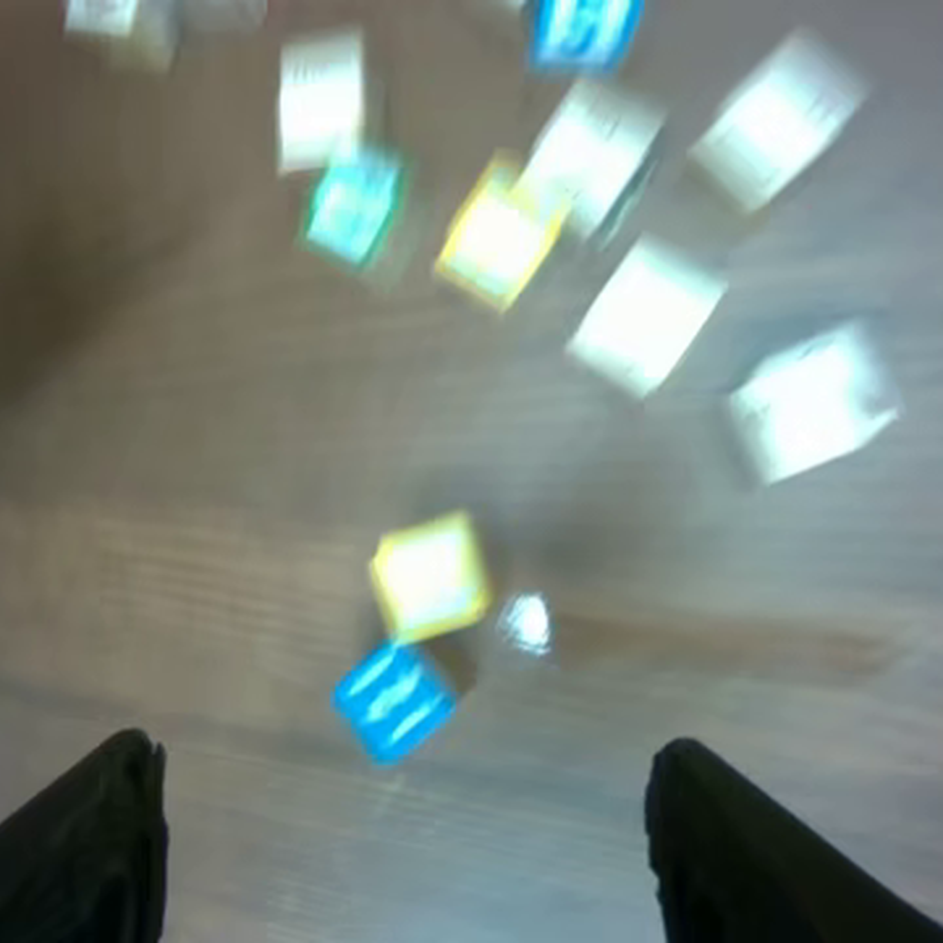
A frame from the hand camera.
The blue-faced cube located at (396, 703) is positioned to the gripper's left.
Along the tool axis, the blue-faced cube located at (396, 703) sits beyond the tool tip by 14.6 centimetres.
